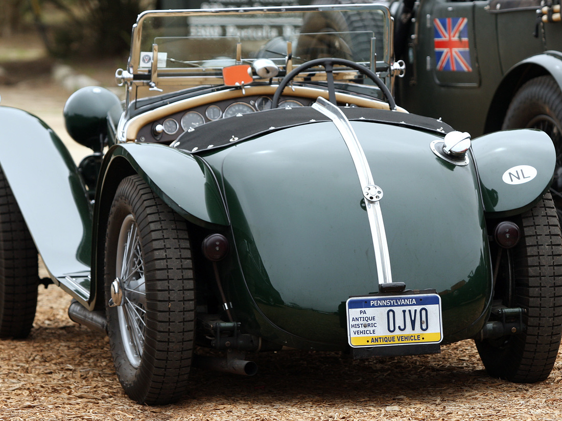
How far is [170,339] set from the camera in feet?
21.5

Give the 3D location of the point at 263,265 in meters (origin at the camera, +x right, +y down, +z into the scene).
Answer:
(-0.06, 0.19, 6.55)

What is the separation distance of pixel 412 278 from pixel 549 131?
5.25m

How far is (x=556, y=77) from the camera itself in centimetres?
1095

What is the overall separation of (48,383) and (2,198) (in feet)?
6.23

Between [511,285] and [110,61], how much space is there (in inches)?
1457

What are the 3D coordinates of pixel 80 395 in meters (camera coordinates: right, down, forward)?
(-0.78, 0.72, 7.40)

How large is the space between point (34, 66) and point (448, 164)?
3840 centimetres

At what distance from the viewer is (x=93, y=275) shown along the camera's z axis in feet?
25.8

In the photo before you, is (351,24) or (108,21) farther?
(108,21)

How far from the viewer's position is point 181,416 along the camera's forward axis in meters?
6.58

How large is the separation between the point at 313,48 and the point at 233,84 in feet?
2.64

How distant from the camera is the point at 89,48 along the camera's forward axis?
4554cm

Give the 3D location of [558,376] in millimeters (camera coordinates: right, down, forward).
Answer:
(1107, 662, 7503)

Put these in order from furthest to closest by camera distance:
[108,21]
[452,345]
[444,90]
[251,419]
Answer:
[108,21] > [444,90] > [452,345] > [251,419]

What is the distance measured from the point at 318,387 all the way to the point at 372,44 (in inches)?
112

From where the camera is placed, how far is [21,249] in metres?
9.47

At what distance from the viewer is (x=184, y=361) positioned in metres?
6.66

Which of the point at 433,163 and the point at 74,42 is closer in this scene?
the point at 433,163

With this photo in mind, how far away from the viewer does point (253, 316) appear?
21.6ft

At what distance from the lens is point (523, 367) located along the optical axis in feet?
23.2

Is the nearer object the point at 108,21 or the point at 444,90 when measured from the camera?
the point at 444,90

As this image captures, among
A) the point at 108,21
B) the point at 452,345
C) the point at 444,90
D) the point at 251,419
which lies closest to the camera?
the point at 251,419
